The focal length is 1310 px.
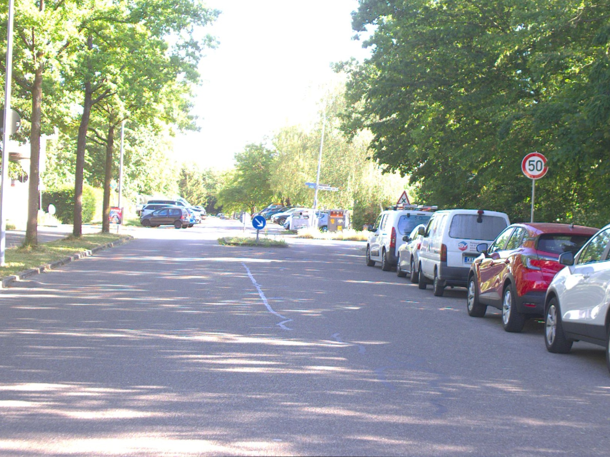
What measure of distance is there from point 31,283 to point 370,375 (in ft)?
45.1

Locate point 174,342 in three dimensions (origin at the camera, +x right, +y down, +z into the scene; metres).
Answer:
(-1.48, 1.29, 14.90)

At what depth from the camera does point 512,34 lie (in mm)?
33775

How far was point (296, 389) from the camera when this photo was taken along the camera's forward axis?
11.2m

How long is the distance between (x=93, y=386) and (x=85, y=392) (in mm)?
403

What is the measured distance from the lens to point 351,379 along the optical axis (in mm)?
11981

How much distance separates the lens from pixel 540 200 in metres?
33.5

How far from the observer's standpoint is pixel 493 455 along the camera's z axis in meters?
8.45

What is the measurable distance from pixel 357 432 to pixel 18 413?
8.38 ft

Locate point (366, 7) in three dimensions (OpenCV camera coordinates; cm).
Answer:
(240, -855, 5085)

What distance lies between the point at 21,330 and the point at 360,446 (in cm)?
818

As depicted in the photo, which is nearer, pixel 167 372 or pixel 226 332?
pixel 167 372

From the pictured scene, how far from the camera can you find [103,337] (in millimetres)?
15142

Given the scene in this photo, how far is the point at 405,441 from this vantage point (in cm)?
885

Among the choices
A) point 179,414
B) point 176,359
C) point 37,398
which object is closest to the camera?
point 179,414

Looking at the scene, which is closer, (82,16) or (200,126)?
(82,16)

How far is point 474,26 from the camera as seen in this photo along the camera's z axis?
32.2 m

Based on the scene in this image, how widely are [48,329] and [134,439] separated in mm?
7636

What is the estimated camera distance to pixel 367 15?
48.2m

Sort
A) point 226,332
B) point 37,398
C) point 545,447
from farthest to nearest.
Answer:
1. point 226,332
2. point 37,398
3. point 545,447

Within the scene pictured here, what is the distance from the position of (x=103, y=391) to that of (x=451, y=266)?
15.9 metres

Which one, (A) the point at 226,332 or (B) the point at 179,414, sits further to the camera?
(A) the point at 226,332

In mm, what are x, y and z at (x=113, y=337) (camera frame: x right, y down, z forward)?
(-2236, 1270, 15259)
